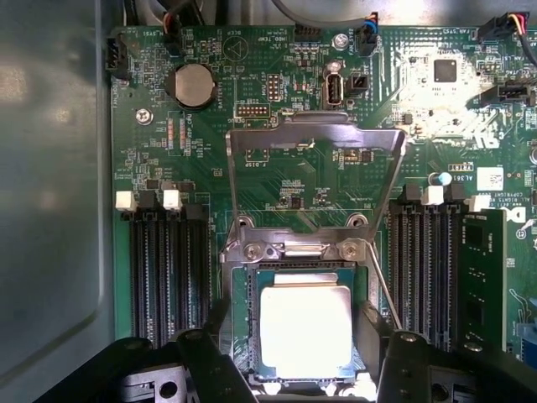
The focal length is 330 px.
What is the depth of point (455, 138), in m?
0.161
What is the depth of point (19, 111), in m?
0.101
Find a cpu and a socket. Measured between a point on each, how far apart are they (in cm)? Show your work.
Cpu: at (306, 332), depth ≈ 15.3 cm
Socket: at (253, 312), depth ≈ 15.7 cm
Difference across the image ≈ 2.6 cm
Depth difference = 15.7 - 15.3 = 0.4 cm
Distance = √(difference across the image² + depth difference²) = √(2.6² + 0.4²) = 2.6 cm
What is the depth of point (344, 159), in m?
0.161
